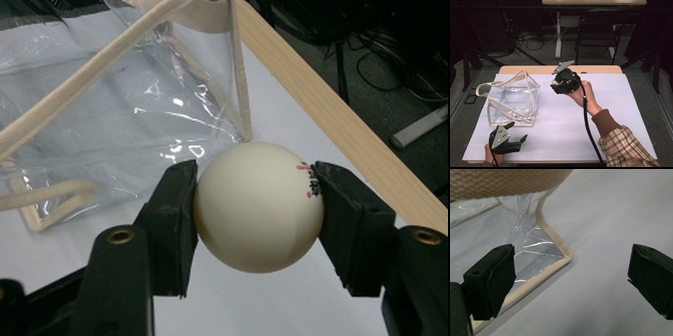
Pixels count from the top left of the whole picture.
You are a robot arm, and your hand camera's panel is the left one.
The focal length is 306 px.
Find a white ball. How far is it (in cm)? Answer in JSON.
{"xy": [259, 205], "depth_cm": 8.1}
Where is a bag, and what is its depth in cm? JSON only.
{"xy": [108, 120], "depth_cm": 35.0}
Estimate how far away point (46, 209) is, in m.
0.28
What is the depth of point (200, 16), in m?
0.25
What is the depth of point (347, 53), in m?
1.61
